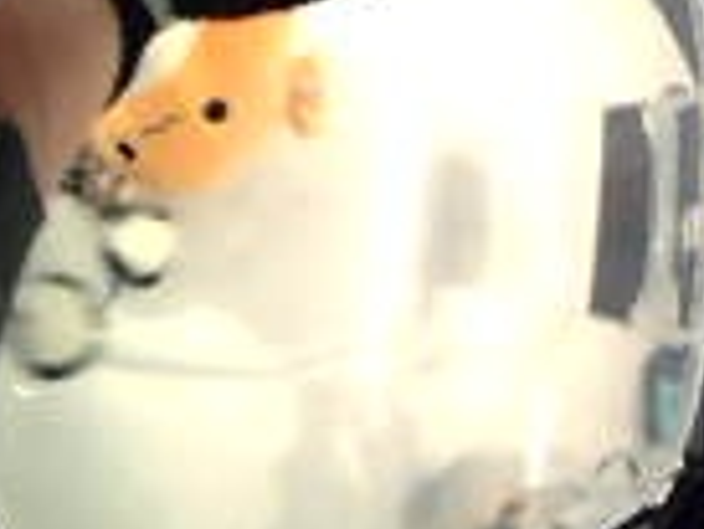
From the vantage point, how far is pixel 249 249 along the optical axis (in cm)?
26.3

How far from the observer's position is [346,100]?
0.868ft

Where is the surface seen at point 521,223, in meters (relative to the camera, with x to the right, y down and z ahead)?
(0.136, -0.029, 0.322)

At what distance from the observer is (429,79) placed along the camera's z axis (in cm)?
28.0

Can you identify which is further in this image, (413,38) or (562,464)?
(562,464)

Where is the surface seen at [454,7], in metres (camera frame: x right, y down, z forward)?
(0.078, -0.197, 0.276)

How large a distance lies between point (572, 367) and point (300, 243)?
28.2cm

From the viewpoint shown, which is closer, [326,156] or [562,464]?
[326,156]

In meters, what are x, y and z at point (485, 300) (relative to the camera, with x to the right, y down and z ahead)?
(0.102, 0.031, 0.321)

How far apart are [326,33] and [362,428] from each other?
0.927 ft

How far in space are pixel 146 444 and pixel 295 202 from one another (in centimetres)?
19.9

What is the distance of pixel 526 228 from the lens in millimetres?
324

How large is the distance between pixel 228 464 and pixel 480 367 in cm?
20.3

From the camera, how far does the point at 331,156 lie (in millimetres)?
269

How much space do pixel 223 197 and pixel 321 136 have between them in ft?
0.244

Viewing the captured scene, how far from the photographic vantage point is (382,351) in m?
0.301

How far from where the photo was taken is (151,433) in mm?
260

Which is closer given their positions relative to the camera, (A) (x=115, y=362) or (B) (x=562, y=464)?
(A) (x=115, y=362)

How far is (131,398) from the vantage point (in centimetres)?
25.3

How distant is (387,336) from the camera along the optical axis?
300 millimetres

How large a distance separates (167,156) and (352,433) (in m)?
0.226
